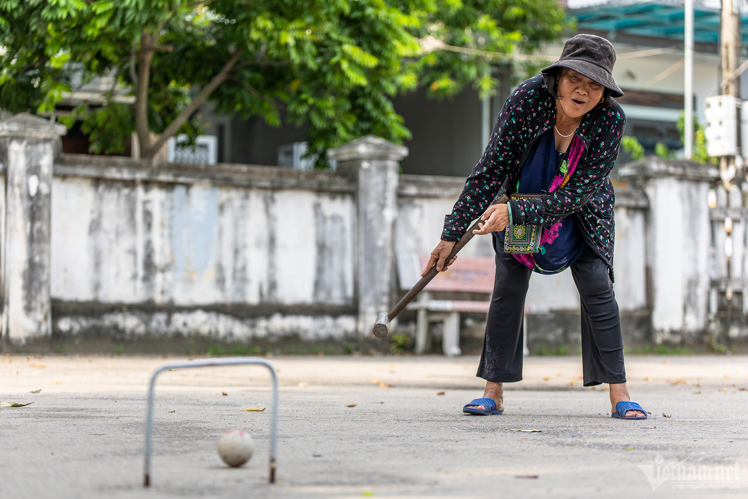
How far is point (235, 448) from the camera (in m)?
4.957
